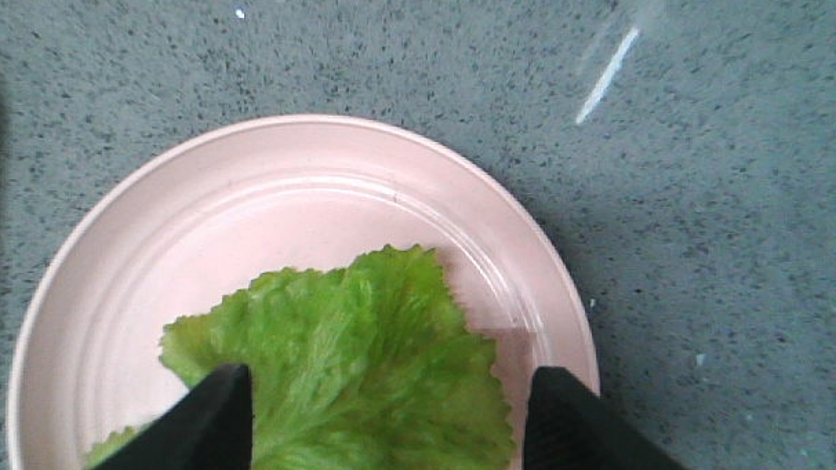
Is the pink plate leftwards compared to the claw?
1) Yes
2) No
1)
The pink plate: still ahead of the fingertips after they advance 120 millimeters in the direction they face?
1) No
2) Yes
2)
